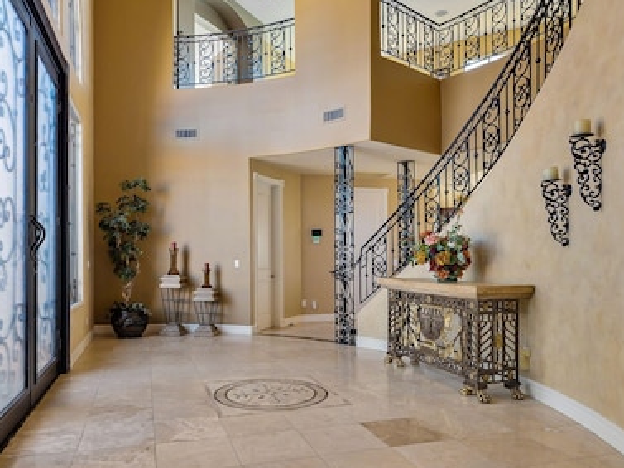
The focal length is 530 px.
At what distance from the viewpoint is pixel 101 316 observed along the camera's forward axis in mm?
8064

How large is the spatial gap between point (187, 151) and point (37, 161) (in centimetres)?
416

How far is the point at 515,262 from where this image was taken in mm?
4761

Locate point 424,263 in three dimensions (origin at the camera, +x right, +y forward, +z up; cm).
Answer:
(124, 589, -34)

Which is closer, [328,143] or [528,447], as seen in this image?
[528,447]

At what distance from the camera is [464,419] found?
3.88m

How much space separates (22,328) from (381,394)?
118 inches

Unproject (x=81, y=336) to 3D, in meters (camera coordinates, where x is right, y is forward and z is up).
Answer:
(-2.92, 6.46, -1.30)

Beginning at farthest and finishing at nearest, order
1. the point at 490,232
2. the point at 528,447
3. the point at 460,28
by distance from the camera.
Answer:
the point at 460,28 > the point at 490,232 > the point at 528,447

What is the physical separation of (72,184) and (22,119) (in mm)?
2753

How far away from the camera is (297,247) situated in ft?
32.8

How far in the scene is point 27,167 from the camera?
13.4ft

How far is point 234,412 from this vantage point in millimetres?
4000

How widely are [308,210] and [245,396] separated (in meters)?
5.92

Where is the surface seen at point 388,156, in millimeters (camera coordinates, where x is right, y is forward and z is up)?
(1176, 8373, 1207)

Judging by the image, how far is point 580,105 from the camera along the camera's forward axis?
3887 mm

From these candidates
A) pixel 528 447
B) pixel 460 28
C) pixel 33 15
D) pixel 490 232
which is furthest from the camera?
pixel 460 28

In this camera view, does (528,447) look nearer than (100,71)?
Yes

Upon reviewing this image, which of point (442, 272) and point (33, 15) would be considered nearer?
point (33, 15)

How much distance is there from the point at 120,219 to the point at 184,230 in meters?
1.03

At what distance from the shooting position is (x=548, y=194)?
413cm

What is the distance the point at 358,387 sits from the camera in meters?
4.85

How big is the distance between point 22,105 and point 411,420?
3775mm
